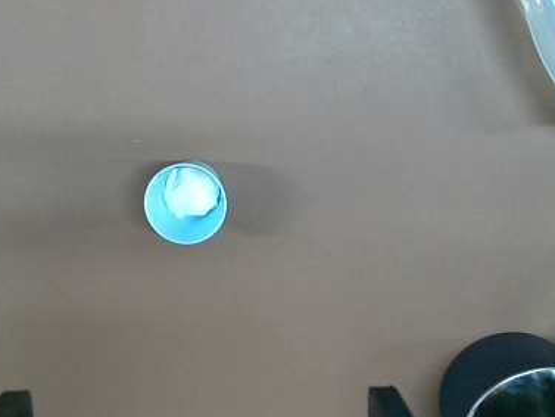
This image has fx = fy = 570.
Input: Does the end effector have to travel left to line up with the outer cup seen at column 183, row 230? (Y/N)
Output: Y
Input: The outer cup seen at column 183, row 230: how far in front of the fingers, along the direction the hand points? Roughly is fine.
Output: The forward distance from the fingertips along the tool axis to the outer cup seen at column 183, row 230 is 41 cm.
